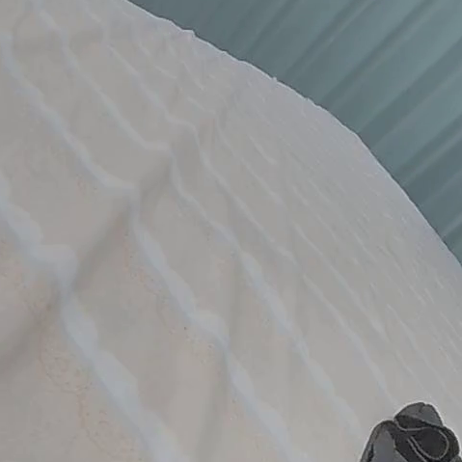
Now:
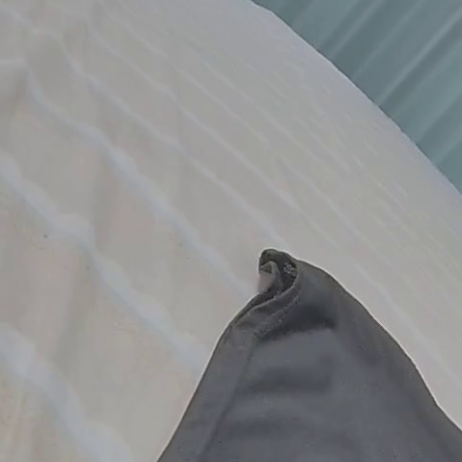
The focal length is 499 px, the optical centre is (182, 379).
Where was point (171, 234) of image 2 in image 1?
[289, 347]
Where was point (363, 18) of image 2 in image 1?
[440, 152]
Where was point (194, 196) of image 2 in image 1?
[306, 312]
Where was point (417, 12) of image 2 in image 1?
out of view
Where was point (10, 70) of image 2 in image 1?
[156, 155]
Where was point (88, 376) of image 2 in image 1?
out of view
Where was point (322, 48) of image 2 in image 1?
[395, 175]
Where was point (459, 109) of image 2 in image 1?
out of view
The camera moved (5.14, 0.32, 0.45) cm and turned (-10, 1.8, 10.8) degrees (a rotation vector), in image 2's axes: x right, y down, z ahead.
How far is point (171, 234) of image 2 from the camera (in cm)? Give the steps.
In image 1: (289, 347)
Lens distortion: small
With the camera's turn undone = (289, 347) rotated by (10, -1.8, -10.8) degrees = (259, 240)
Parallax in x = 259 - 171 = 88 px
Pixels from centre = 259 - 182 = 77 px
Depth = (focal length · move right - pixels from centre · move ahead) / parallax = (499 · 5.14 - 77 · 0.45) / 88 = (2564.86 - 34.65) / 88 = 2530.21 / 88 = 28.8 cm
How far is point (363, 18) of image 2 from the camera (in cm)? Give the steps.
In image 1: (440, 152)
Lens distortion: too large to triangulate
Estimated depth ≈ 124.9 cm
